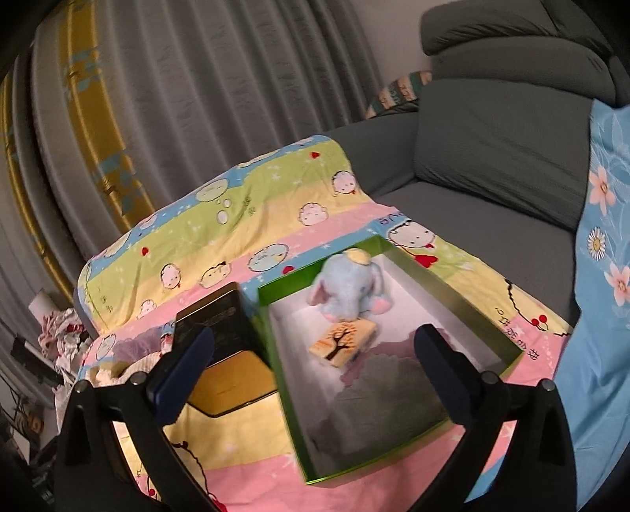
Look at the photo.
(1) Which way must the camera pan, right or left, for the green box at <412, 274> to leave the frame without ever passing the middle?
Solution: left
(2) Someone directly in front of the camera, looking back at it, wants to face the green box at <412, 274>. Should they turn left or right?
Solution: left
